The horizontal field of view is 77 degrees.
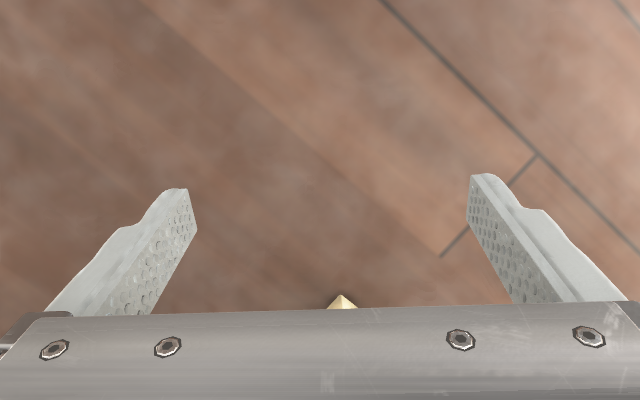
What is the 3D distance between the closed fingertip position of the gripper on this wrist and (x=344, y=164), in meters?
0.171

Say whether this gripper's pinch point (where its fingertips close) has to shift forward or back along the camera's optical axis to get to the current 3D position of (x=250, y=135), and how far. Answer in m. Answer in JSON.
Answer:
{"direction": "forward", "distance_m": 0.159}

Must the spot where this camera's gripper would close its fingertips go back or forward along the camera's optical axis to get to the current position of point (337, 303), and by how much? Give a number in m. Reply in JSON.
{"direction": "forward", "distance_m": 0.181}

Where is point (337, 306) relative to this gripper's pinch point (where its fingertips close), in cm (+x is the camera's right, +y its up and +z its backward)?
(1.2, -8.8, -17.7)

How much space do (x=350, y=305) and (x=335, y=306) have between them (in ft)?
0.044

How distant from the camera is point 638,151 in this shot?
0.341 meters

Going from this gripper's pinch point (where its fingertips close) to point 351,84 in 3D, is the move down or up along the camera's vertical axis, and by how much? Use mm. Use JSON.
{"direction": "up", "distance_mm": 92}

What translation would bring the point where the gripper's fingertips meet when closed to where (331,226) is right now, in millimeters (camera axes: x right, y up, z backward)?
(7, -21, -179)

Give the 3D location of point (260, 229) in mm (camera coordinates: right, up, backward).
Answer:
(-50, -25, -340)

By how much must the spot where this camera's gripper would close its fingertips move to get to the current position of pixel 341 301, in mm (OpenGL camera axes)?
(15, -84, -179)

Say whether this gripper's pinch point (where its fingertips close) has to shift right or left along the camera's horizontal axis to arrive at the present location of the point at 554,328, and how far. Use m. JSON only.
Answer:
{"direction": "right", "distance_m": 0.037}

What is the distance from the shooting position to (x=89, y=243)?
33.6 centimetres

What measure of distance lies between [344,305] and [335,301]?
1.7 centimetres

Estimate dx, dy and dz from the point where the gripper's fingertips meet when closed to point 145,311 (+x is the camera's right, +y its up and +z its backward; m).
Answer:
(-0.056, -0.033, 0.040)

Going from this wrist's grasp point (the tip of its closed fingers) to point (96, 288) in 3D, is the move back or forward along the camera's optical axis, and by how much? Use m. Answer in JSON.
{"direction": "back", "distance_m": 0.057}

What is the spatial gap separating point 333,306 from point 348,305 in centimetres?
1.3

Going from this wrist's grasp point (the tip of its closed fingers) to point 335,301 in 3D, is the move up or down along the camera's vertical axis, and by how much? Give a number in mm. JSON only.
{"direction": "down", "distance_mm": 87}

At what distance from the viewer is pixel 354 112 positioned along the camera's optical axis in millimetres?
323

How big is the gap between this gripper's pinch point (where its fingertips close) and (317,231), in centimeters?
18.1

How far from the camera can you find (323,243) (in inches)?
13.60
